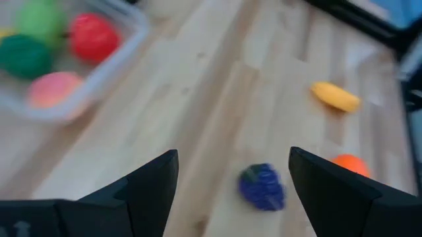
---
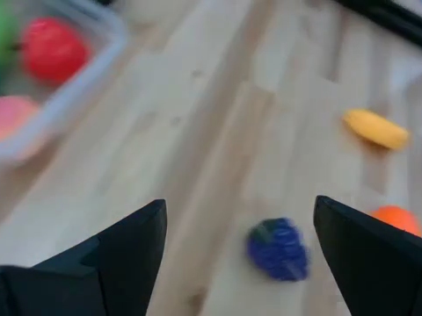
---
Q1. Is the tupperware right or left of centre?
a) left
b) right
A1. a

